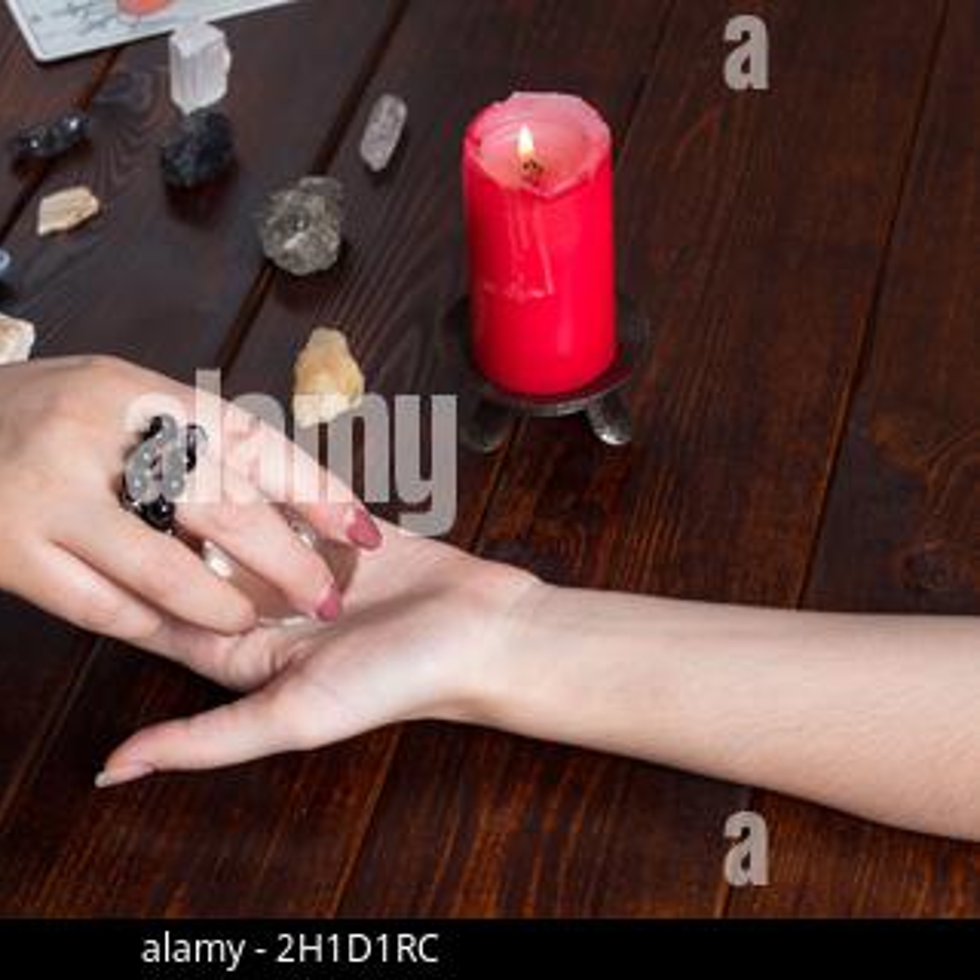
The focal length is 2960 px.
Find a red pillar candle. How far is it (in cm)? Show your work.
Position in the image: (540, 243)
Edges: (537, 96), (546, 393)
Apparent span = √((546 − 537)² + (393 − 96)²) = 297 px
Physical span ≈ 10.0 cm
Depth = focal length × physical span / apparent span = 2960 × 10.0 / 297 = 99.7 cm
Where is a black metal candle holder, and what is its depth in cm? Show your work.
Position in the image: (586, 399)
Edges: (463, 399), (632, 375)
Apparent span = √((632 − 463)² + (399 − 375)²) = 171 px
Physical span ≈ 6.0 cm
Depth = focal length × physical span / apparent span = 2960 × 6.0 / 171 = 103.9 cm
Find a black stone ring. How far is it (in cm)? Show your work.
Position in the image: (160, 470)
Edges: (145, 522), (179, 424)
Apparent span = √((179 − 145)² + (522 − 424)²) = 104 px
Physical span ≈ 3.3 cm
Depth = focal length × physical span / apparent span = 2960 × 3.3 / 104 = 93.9 cm
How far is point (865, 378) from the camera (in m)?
1.045
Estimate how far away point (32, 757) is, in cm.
97.7
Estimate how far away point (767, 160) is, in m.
1.120
